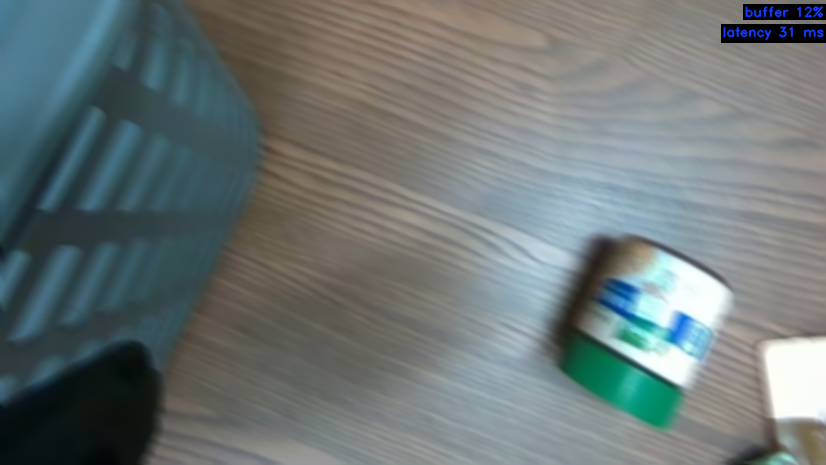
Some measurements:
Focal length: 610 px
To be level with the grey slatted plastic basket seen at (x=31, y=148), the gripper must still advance 2.0 centimetres.
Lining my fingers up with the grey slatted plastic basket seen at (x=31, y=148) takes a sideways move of 7.0 centimetres left.
